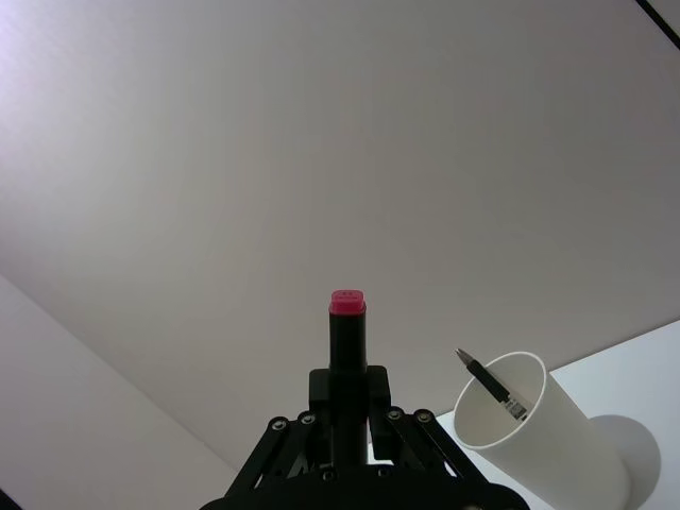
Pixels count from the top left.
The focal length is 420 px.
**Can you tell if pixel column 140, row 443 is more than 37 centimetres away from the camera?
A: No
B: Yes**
B

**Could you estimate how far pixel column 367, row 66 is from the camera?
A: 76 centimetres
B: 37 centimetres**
B

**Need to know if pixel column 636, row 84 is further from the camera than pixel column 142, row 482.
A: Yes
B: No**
B

